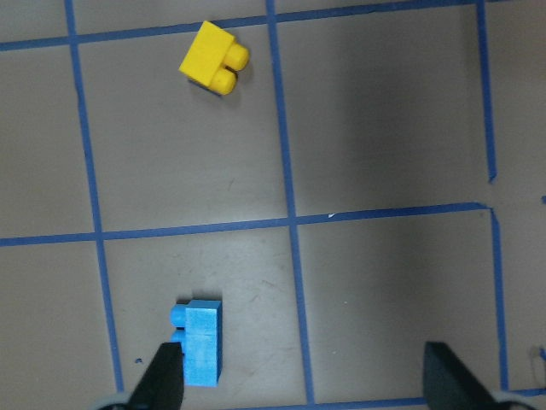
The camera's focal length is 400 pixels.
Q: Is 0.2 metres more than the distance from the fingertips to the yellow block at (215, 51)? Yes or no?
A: No
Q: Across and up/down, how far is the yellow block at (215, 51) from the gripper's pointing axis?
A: 0.081 metres to the left, then 0.196 metres up
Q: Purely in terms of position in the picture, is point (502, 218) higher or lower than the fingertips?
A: Higher
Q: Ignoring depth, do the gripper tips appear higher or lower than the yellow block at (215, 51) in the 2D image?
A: Lower
